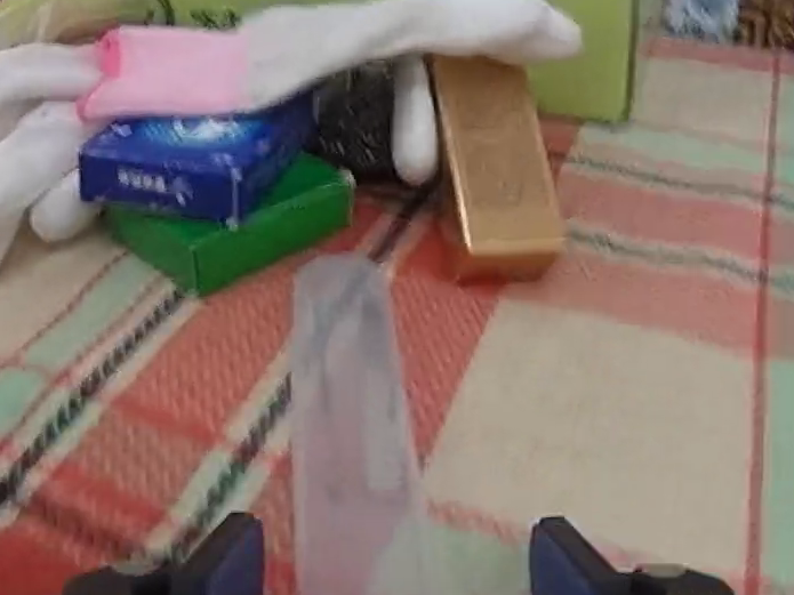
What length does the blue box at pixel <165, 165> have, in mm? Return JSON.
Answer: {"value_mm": 69}
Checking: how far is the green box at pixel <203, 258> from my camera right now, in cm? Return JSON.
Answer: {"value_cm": 24.9}
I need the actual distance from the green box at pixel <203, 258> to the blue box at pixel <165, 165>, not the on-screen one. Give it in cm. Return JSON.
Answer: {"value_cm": 3.0}
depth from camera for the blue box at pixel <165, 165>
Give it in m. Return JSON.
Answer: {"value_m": 0.243}
